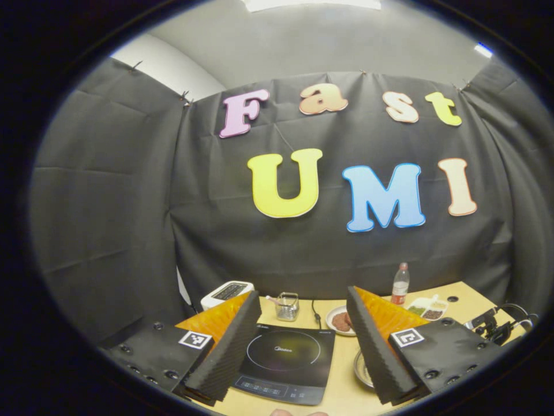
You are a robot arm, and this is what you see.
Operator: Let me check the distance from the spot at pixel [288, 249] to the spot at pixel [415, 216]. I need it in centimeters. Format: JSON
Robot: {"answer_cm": 61.5}
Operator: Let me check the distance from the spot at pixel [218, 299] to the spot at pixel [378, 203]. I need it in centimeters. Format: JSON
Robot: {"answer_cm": 77.4}
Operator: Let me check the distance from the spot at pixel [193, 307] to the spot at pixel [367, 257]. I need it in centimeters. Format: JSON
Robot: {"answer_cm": 113.0}
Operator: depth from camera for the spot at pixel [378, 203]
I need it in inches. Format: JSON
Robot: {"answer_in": 27.9}
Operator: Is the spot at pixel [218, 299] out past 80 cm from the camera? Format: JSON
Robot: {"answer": false}
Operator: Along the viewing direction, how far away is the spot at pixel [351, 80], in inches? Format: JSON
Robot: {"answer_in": 29.4}
